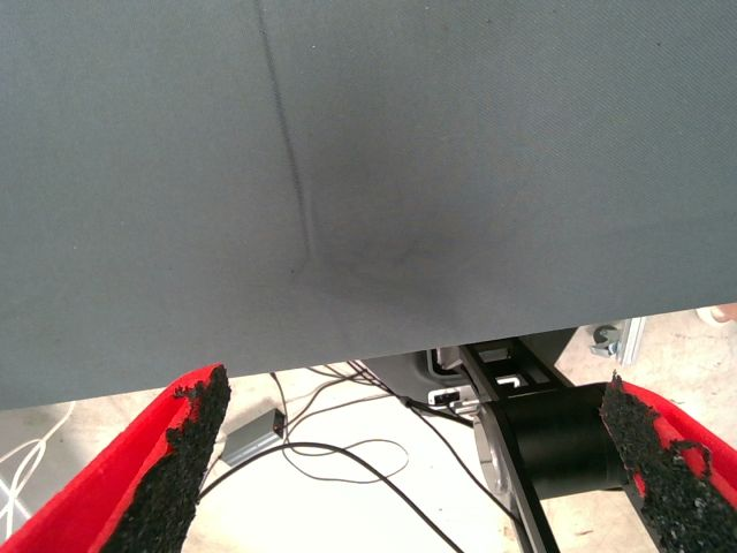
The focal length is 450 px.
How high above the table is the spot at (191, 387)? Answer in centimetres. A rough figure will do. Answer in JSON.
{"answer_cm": 15}
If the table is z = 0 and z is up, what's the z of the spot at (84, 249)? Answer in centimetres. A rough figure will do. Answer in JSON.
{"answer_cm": 0}
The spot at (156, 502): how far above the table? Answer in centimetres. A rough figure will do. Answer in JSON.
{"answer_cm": 16}
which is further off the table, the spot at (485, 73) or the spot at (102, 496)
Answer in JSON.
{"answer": "spot at (102, 496)"}
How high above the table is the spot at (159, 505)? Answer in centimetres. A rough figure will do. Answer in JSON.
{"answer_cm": 16}
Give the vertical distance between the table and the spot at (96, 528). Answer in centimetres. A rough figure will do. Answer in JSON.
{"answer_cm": 17}
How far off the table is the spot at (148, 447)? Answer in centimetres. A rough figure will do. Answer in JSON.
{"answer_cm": 16}
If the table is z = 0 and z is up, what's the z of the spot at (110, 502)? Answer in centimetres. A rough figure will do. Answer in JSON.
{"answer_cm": 17}
